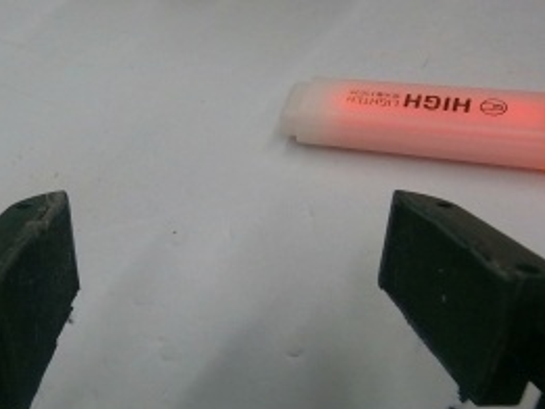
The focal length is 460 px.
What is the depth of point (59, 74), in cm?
23.5
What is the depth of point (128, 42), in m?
0.234
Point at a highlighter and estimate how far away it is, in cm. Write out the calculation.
Location: (472, 126)
Endpoints: (464, 162), (466, 89)
Span in the image = sqrt((466 - 464)**2 + (162 - 89)**2) = 73 px
Real span ~ 2.3 cm
Distance from the camera = focal length * real span / span in the image = 460 * 2.3 / 73 = 14.5 cm
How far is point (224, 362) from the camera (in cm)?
12.6
